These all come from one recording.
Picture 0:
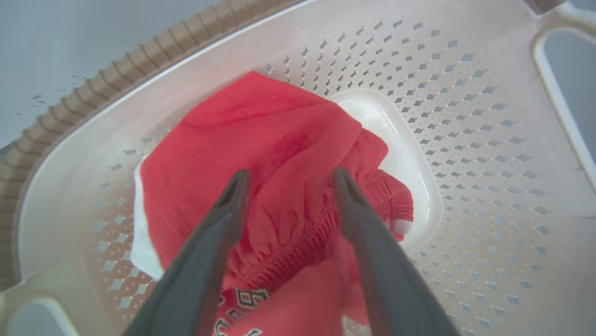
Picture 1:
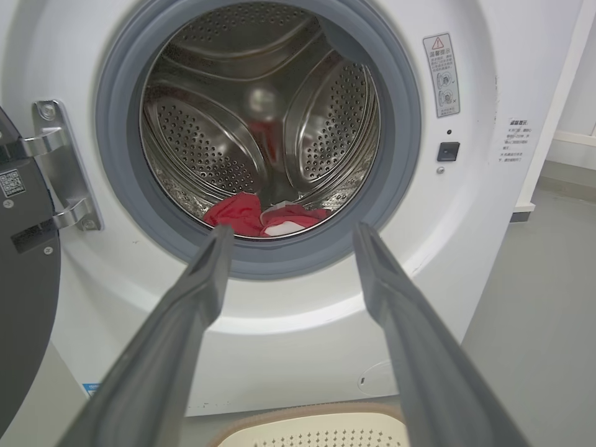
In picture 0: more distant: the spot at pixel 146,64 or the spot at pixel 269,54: the spot at pixel 269,54
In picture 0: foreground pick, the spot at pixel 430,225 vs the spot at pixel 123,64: the spot at pixel 123,64
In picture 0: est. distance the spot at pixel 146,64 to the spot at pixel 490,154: 24.0 centimeters
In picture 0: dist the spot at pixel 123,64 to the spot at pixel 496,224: 27.9 centimeters
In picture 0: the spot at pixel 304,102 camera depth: 15.3 centimeters
